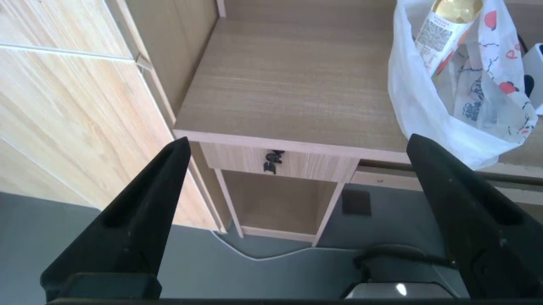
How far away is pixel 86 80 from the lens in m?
0.425

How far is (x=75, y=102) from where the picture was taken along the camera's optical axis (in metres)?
0.476

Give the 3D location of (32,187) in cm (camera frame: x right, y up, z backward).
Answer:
(-80.4, -9.5, -93.5)

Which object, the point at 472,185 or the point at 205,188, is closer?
the point at 472,185

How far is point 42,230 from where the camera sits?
1073 mm

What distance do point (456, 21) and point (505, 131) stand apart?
177 mm

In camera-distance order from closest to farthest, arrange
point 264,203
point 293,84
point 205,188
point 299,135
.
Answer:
point 299,135 → point 293,84 → point 205,188 → point 264,203

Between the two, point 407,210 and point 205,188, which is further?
point 407,210

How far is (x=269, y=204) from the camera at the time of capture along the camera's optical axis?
3.245 ft

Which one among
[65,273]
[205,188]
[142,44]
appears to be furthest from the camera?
[205,188]

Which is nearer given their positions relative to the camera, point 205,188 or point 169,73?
point 169,73

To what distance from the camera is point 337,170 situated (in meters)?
0.523

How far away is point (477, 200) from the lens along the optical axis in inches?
3.72

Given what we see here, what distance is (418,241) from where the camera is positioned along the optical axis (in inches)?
41.61

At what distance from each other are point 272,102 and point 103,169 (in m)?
0.488

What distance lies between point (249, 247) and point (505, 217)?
3.335 ft

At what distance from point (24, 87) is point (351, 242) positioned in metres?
1.023

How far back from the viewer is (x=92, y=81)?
0.427 m

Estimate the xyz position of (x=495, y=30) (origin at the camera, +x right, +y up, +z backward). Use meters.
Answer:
(0.368, 0.211, -0.457)

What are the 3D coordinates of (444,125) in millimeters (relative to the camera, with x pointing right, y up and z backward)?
(217, 42, -352)

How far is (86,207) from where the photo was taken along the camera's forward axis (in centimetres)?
112.4

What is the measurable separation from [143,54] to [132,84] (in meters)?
0.053

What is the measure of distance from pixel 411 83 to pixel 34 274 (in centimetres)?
130.7
